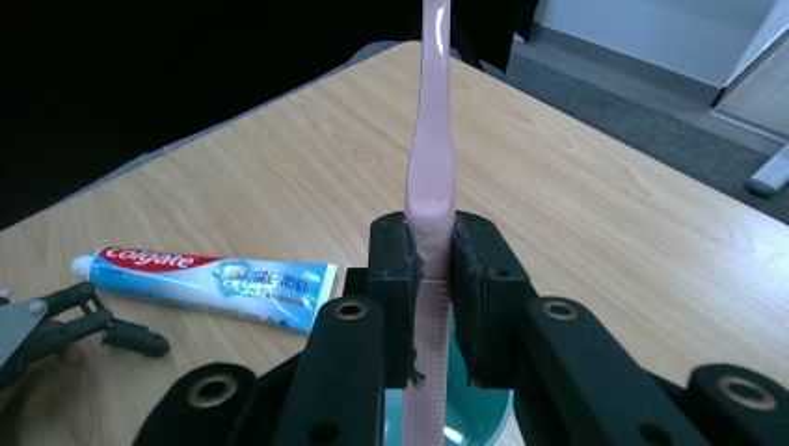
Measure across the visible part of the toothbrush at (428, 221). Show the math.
Physical size ≈ 1.1 cm
Endpoints: (407, 221), (452, 222)
Apparent size = √((452 − 407)² + (222 − 221)²) = 45 px
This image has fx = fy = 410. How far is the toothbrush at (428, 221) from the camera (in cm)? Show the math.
Distance from the camera = focal length × physical size / apparent size = 410 × 1.1 / 45 = 10.0 cm
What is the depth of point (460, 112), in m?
0.450
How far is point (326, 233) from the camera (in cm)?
35.6
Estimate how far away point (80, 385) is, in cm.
28.6
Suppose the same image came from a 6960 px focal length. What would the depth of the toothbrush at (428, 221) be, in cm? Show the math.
Distance from the camera = focal length × physical size / apparent size = 6960 × 1.1 / 45 = 170.1 cm
